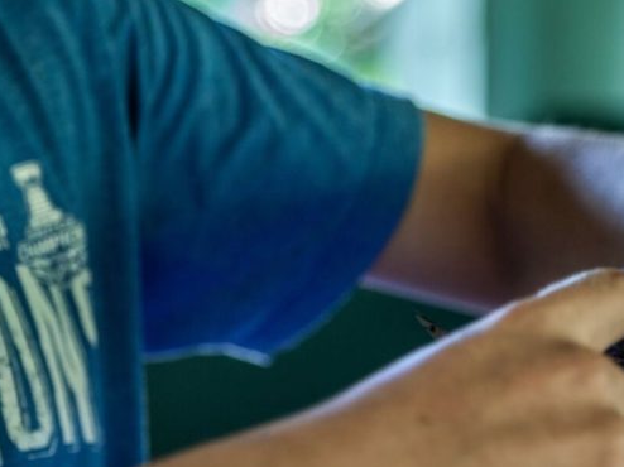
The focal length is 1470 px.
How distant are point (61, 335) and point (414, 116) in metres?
0.47

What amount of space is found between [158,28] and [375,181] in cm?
28

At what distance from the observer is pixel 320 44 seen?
4765mm

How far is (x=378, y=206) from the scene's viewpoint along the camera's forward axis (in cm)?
159

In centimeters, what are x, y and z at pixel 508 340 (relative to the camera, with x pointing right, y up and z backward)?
(10, -5, -76)

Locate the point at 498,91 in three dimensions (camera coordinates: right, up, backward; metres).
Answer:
(0.64, 0.49, -5.03)

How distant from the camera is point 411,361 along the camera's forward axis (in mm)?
762

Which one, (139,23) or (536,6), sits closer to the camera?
(139,23)

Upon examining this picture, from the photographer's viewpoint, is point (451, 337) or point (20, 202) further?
point (20, 202)

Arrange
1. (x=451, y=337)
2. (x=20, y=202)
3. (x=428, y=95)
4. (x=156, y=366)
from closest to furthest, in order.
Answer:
(x=451, y=337) → (x=20, y=202) → (x=156, y=366) → (x=428, y=95)

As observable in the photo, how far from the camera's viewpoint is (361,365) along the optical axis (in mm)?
4001

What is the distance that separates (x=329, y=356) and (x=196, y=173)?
2.45 metres

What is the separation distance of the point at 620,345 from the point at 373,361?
3157mm

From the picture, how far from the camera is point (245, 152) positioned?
156cm

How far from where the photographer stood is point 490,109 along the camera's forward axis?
4988mm

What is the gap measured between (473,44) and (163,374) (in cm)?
185

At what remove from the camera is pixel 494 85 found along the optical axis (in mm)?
5003

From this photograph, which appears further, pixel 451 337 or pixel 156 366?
pixel 156 366

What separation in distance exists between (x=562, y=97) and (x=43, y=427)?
422cm

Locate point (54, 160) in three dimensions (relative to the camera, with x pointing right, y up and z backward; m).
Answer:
(-0.25, 0.07, -1.44)

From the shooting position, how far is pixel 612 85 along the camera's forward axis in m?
5.36

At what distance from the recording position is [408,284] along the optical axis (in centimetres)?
169

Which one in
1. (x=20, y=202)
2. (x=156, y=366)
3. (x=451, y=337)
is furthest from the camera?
(x=156, y=366)
